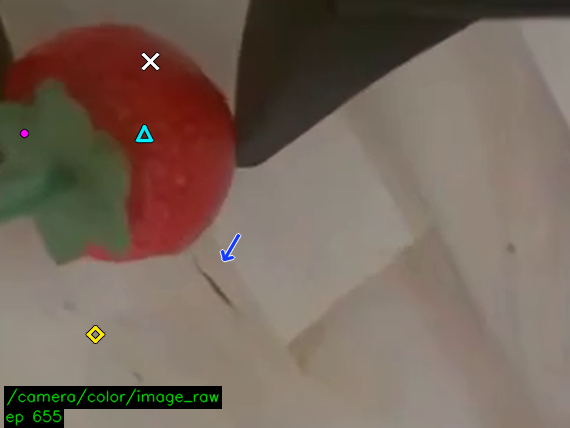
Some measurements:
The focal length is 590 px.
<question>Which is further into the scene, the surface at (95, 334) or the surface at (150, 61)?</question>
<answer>The surface at (95, 334)</answer>
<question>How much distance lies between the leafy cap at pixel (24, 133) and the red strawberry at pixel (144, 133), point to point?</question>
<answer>0.7 in</answer>
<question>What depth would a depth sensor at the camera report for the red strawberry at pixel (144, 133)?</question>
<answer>3.3 in</answer>
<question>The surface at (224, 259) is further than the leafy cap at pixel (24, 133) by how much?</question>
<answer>1.7 in</answer>
